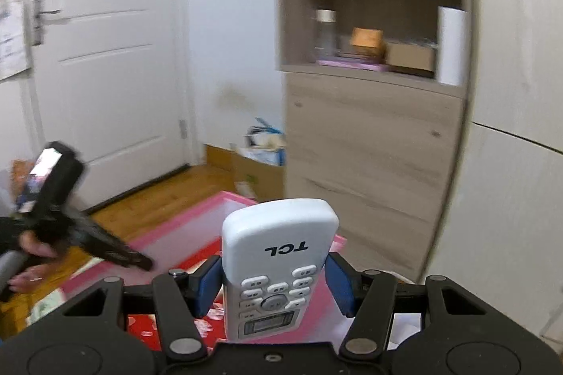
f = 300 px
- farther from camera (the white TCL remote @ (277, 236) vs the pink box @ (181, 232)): The pink box.
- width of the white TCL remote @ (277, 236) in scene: 4.3 centimeters.
